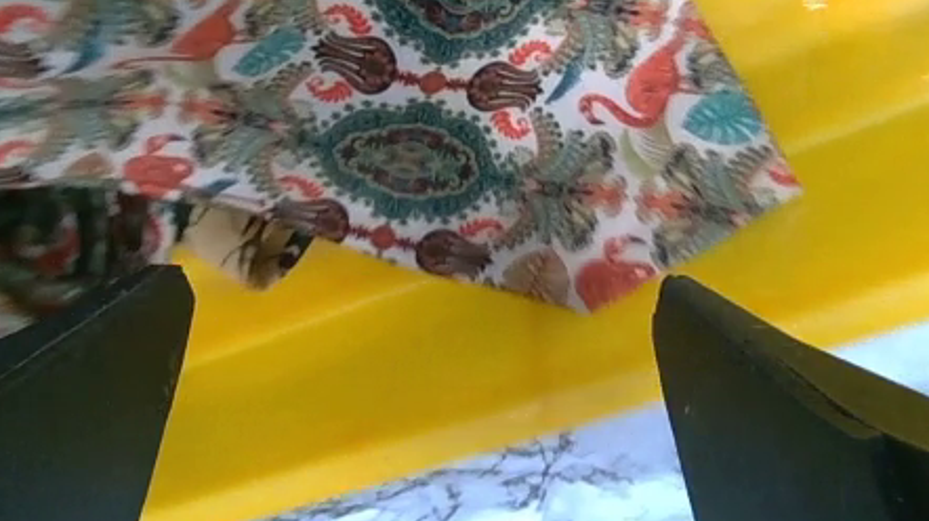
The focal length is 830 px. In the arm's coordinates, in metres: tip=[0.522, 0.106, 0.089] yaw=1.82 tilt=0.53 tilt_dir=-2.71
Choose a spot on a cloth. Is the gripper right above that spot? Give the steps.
Cloth: pixel (452, 108)
Spot straight below the gripper: (436, 215)
Gap right in the picture ≈ 0.004 m
Gap up in the picture ≈ 0.025 m
Picture right, in the arm's axes = (cos(yaw), sin(yaw)) = (cos(1.82), sin(1.82)) = (-0.247, 0.969)
Picture up, in the arm's axes = (-sin(yaw), cos(yaw)) = (-0.969, -0.247)
Move = gap right × picture right + gap up × picture up = 0.004 × (-0.247, 0.969) + 0.025 × (-0.969, -0.247) = (-0.025, -0.002) m
Target = tip + move = (0.522, 0.106) + (-0.025, -0.002) = (0.497, 0.104) m
Length of the move = √((-0.025)² + (-0.002)²) = 0.025 m
Lined up (within 0.02 m)? 0.025 ≥ 0.02, so no
